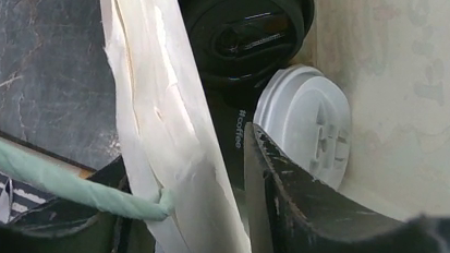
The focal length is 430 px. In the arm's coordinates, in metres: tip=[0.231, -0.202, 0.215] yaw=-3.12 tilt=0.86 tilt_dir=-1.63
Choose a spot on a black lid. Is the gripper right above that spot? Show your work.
Black lid: pixel (240, 17)
Going straight down, the gripper lands at: (203, 133)
Offset right in the picture ≈ 0.026 m
Offset up in the picture ≈ 0.049 m
Picture right, in the arm's axes = (cos(yaw), sin(yaw)) = (cos(-3.12), sin(-3.12)) = (-1.000, -0.022)
Picture up, in the arm's axes = (-sin(yaw), cos(yaw)) = (0.022, -1.000)
Move = offset right * picture right + offset up * picture up = 0.026 * (-1.000, -0.022) + 0.049 * (0.022, -1.000) = (-0.025, -0.050) m
New position = tip + move = (0.231, -0.202) + (-0.025, -0.050) = (0.206, -0.252) m
Distance to move = sqrt((-0.025)^2 + (-0.050)^2) = 0.056 m
Lined up (within 0.02 m)? 0.056 >= 0.02, so no
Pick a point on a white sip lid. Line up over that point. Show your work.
White sip lid: pixel (311, 128)
Going straight down, the gripper lands at: (203, 133)
Offset right in the picture ≈ 0.069 m
Offset up in the picture ≈ -0.010 m
Picture right, in the arm's axes = (cos(yaw), sin(yaw)) = (cos(-3.12), sin(-3.12)) = (-1.000, -0.022)
Picture up, in the arm's axes = (-sin(yaw), cos(yaw)) = (0.022, -1.000)
Move = offset right * picture right + offset up * picture up = 0.069 * (-1.000, -0.022) + (-0.010) * (0.022, -1.000) = (-0.069, 0.008) m
New position = tip + move = (0.231, -0.202) + (-0.069, 0.008) = (0.162, -0.194) m
Distance to move = sqrt((-0.069)^2 + 0.008^2) = 0.069 m
Lined up before the move (within 0.02 m)? 0.069 >= 0.02, so no
